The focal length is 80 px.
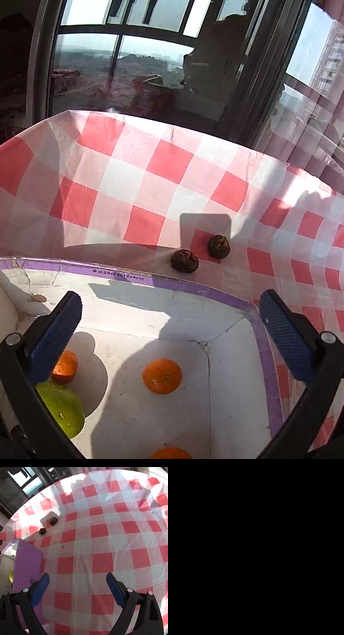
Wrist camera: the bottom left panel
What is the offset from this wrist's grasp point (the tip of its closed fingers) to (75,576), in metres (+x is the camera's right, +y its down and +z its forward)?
(-0.014, 0.028, 0.081)

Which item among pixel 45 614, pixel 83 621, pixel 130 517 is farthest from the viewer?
pixel 130 517

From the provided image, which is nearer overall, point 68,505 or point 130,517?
point 130,517

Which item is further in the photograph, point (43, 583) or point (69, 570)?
point (69, 570)

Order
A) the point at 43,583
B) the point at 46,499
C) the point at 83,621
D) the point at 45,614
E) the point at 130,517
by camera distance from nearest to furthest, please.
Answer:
1. the point at 43,583
2. the point at 83,621
3. the point at 45,614
4. the point at 130,517
5. the point at 46,499

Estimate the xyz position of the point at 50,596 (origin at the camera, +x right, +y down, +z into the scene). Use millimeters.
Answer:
(-100, 139, 200)

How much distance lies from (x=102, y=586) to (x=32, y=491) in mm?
2598

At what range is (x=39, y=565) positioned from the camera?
244mm

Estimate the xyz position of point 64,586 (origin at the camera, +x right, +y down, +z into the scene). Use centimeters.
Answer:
(-5.3, 10.1, 20.3)

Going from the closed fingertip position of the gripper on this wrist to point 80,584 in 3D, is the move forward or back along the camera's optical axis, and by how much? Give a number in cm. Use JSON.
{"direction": "forward", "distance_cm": 6.8}

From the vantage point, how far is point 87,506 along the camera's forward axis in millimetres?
316

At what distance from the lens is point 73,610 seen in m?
0.17

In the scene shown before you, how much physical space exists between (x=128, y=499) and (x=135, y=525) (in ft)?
0.46

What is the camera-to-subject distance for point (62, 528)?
31.2 centimetres

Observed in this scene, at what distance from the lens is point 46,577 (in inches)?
3.80

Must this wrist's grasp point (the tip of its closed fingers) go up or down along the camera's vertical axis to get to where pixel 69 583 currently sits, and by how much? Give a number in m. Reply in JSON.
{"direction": "down", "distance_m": 0.050}

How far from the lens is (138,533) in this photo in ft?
0.67

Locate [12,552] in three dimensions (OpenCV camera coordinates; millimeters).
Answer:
(-338, 3, 268)

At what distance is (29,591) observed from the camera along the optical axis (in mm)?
61

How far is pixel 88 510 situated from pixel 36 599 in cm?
34.5

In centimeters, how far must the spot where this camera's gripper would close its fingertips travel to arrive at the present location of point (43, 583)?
6.1

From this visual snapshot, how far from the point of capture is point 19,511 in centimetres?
29.1

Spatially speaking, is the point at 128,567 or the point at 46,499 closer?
the point at 128,567

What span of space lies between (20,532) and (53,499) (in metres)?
0.26

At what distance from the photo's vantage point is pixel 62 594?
194mm

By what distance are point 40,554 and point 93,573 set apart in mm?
201

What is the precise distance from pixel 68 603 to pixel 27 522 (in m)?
0.43
